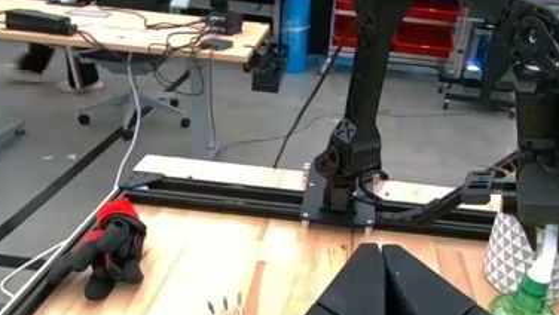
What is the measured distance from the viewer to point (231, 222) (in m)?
0.814

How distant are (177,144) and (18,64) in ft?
6.445

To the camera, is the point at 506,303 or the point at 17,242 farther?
the point at 17,242

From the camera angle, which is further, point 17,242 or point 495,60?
point 495,60

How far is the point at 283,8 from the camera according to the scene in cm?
456.9

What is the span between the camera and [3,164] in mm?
2792

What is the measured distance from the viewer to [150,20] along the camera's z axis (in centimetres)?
252.8

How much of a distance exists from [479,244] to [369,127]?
28.0 centimetres

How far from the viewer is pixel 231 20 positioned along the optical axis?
241.3 centimetres

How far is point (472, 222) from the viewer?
814 mm

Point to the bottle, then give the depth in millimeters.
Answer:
(530, 309), 523 millimeters

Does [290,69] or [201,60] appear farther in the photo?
[290,69]

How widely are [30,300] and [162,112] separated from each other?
3014 millimetres

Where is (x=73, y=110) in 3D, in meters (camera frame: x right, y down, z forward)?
(-1.399, -0.314, 3.518)

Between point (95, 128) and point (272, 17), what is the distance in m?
2.083

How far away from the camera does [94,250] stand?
2.129ft

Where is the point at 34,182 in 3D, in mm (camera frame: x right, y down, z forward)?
(-1244, 132, 2628)

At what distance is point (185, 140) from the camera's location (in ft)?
10.357
